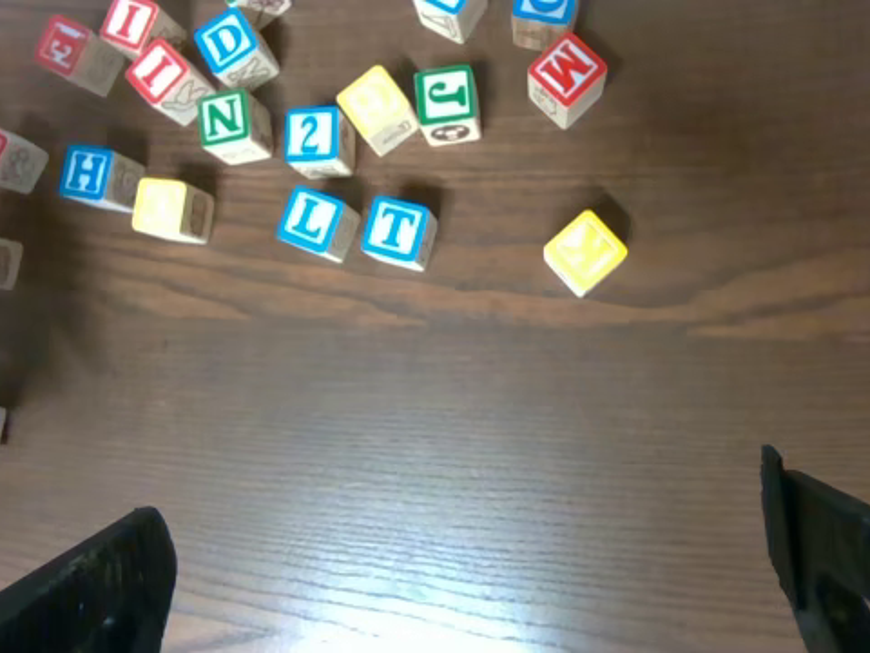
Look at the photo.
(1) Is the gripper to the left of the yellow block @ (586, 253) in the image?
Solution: Yes
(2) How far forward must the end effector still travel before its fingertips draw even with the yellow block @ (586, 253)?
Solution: 8 inches
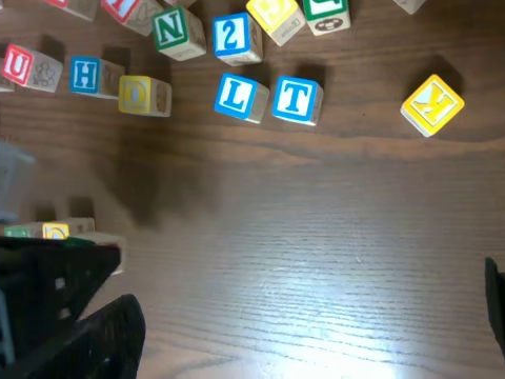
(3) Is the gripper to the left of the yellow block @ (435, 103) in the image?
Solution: Yes
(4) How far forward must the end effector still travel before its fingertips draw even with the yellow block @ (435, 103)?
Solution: 6 inches
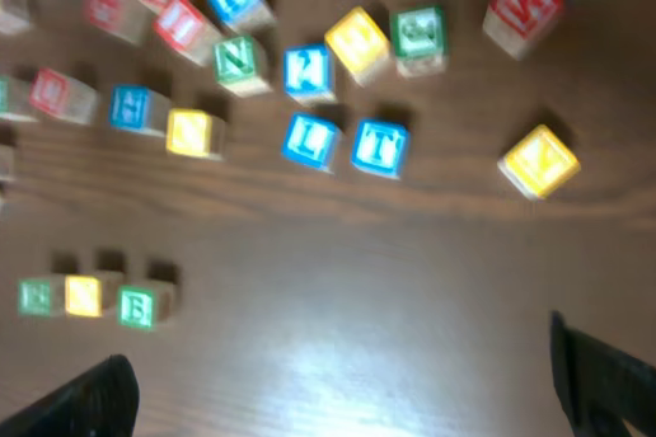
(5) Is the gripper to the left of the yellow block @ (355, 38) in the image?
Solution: Yes
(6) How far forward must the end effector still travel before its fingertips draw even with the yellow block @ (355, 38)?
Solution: 9 inches
